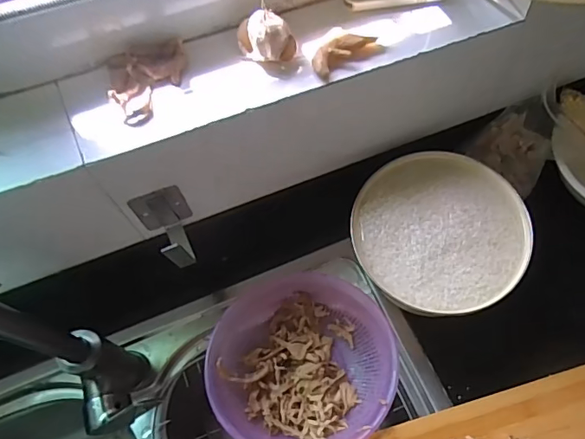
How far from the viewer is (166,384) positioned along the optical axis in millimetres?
588

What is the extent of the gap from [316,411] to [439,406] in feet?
0.475

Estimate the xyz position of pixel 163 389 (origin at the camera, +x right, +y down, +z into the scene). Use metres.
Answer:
(-0.151, 0.204, 0.586)

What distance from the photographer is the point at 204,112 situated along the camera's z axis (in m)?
0.463

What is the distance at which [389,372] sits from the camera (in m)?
0.521

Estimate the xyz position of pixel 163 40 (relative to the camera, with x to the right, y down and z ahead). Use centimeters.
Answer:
(-11.2, -15.9, 48.6)

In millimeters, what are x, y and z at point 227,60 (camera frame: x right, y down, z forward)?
(-56, -144, 484)

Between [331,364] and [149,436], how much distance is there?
224mm

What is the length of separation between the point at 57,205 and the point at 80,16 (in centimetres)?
17.5

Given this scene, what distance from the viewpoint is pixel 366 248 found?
1.735ft

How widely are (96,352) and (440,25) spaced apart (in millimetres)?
462

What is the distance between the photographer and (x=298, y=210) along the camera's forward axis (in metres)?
0.700

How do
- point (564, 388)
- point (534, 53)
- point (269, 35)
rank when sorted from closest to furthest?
point (269, 35)
point (564, 388)
point (534, 53)

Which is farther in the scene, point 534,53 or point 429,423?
point 534,53

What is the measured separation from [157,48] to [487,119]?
1.265ft

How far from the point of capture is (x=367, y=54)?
18.82 inches

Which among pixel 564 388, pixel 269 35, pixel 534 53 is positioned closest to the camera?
pixel 269 35

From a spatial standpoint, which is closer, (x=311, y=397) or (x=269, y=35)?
(x=269, y=35)

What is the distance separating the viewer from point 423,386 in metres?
0.537

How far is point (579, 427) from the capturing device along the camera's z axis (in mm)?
479

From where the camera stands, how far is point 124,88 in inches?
18.59

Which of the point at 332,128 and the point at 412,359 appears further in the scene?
the point at 332,128

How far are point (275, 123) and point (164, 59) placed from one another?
14.8cm
